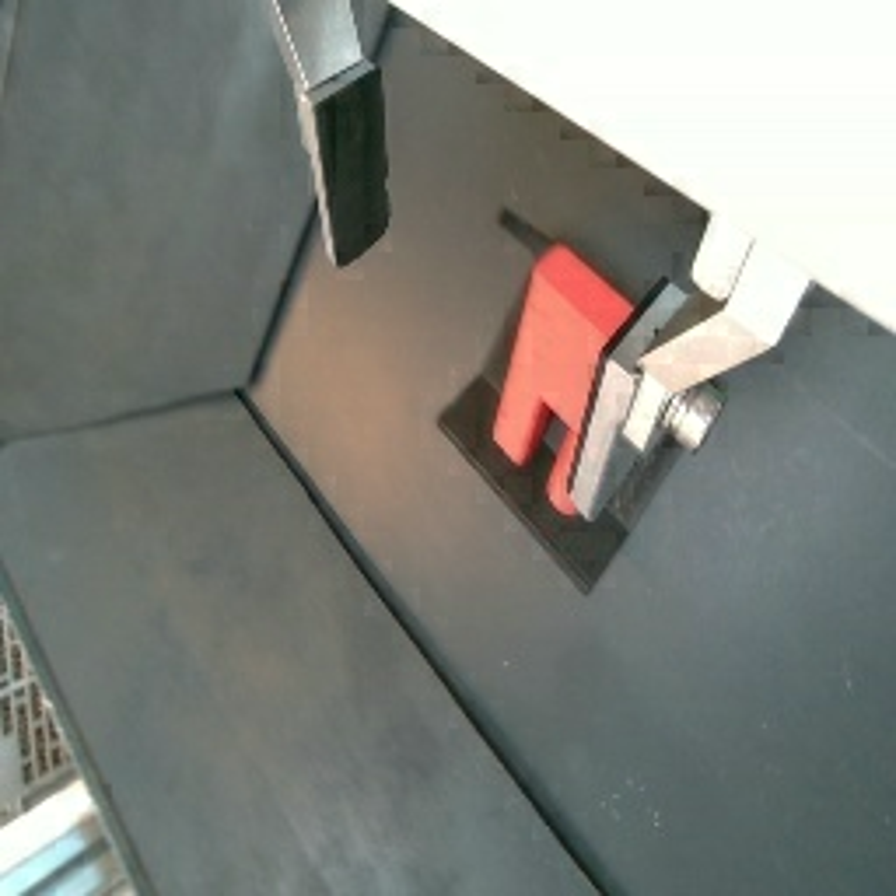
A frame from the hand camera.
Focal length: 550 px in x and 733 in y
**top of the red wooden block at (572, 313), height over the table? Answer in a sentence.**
Measured up from the table, the highest point of the red wooden block at (572, 313) is at 84 millimetres.

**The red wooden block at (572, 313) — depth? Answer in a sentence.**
Measured from the camera, the red wooden block at (572, 313) is 250 millimetres away.

